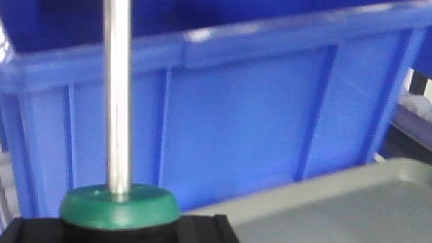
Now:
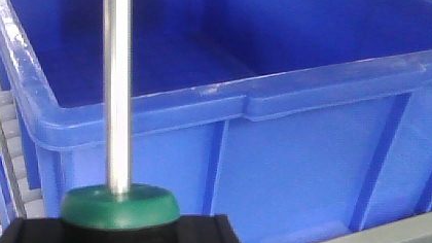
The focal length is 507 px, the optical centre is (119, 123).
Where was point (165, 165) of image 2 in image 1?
hidden
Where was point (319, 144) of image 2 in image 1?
[258, 95]
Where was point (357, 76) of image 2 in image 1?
[286, 29]
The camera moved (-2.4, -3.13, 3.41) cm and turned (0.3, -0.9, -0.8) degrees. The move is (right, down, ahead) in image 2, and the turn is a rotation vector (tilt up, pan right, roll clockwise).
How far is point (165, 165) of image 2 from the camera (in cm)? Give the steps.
Match in image 1: hidden, so can't triangulate
Depth by eye ~ 30.4 cm
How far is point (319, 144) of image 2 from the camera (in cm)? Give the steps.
Match in image 1: (258, 95)
Lens distortion: small
With the camera's turn undone = (258, 95) rotated by (-0.3, 0.9, 0.8) degrees = (267, 100)
Parallax in x = 267 - 319 = -52 px
Pixels from centre = 267 - 119 = 148 px
Depth = (focal length * move right - pixels from centre * move ahead) / parallax = (507 * (-2.4) - 148 * 3.41) / (-52) = (-1216.8 - 504.68) / (-52) = -1721.48 / (-52) = 33.1 cm
